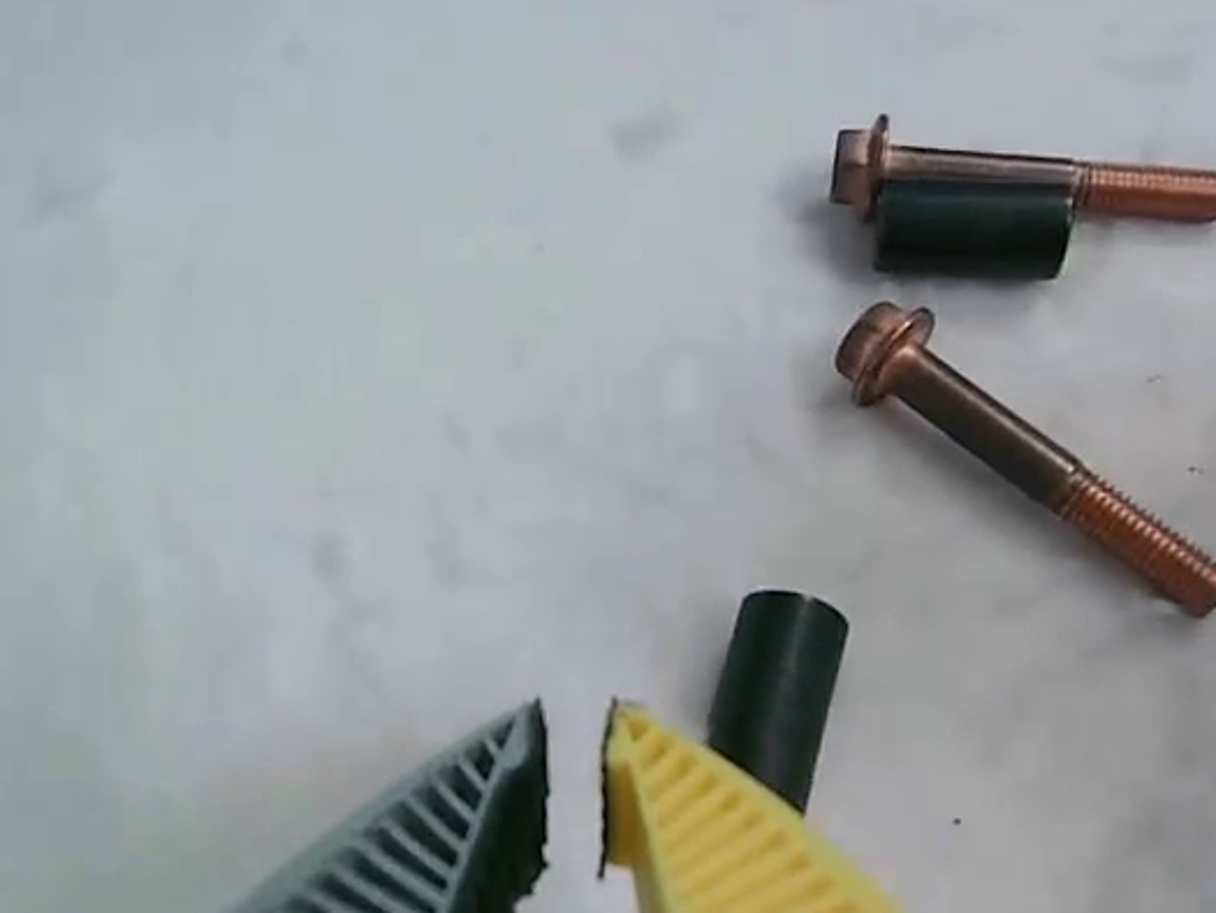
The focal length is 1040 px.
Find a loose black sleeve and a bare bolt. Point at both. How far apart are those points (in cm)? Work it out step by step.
Loose black sleeve: pixel (779, 689), depth ≈ 15.9 cm
Bare bolt: pixel (1027, 457), depth ≈ 17.5 cm
Gap across the image ≈ 5.7 cm
Depth gap = 17.5 - 15.9 = 1.6 cm
Distance = sqrt(gap across the image^2 + depth gap^2) = sqrt(5.7^2 + 1.6^2) = 5.9 cm
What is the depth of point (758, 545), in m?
0.186
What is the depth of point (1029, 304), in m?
0.200
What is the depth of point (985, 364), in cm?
19.6
